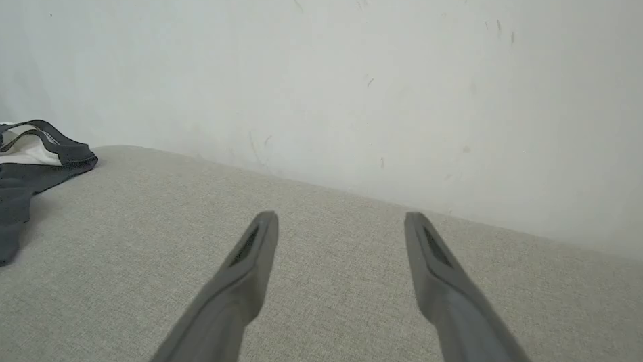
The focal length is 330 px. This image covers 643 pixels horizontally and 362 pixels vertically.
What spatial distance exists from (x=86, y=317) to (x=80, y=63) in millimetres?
748

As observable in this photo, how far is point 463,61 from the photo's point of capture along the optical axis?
41.6cm

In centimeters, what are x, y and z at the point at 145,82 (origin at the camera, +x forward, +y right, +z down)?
(71.8, -37.1, -20.6)

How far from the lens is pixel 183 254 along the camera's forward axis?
32.0 centimetres

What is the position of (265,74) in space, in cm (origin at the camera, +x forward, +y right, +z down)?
(56.9, -9.5, -18.0)

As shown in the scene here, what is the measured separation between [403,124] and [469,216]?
17.8cm

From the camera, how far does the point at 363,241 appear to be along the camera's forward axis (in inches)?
13.40

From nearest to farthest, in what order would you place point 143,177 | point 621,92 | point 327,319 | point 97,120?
point 327,319 < point 621,92 < point 143,177 < point 97,120

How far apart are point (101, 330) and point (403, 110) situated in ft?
1.391

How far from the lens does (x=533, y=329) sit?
0.795 feet

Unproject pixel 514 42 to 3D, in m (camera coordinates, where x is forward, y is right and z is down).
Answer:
(0.380, 0.229, -0.165)

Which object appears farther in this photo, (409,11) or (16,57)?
(16,57)

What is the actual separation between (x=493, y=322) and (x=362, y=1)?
18.19 inches

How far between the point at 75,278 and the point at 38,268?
47mm

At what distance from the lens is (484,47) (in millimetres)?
398

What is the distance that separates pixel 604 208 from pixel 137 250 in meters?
0.558

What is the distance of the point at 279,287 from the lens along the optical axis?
28.1 cm

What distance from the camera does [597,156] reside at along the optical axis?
1.289 feet

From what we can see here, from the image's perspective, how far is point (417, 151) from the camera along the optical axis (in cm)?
50.5

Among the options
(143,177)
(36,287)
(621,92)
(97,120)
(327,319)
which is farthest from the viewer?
(97,120)

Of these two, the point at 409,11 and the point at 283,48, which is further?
the point at 283,48

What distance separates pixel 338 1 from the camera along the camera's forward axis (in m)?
0.456

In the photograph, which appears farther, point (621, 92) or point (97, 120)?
point (97, 120)
